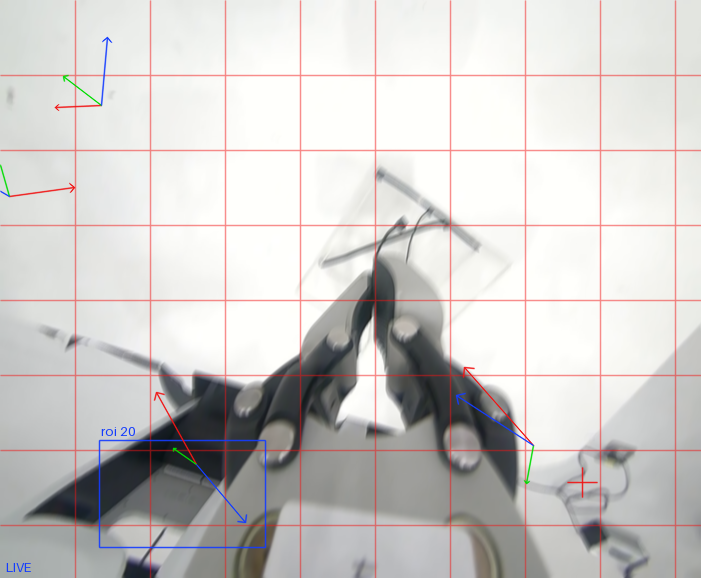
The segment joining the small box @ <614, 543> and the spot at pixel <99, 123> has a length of 225 cm.
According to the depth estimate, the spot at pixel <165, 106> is 16 cm from the camera.
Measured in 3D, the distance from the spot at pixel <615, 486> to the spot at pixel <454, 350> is 169 cm.
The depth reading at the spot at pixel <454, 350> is 21 cm.
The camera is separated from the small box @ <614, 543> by 118 cm.
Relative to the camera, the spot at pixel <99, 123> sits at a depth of 17 cm.
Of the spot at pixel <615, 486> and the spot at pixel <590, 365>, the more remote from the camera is the spot at pixel <615, 486>.
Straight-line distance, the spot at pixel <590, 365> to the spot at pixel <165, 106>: 37 cm.
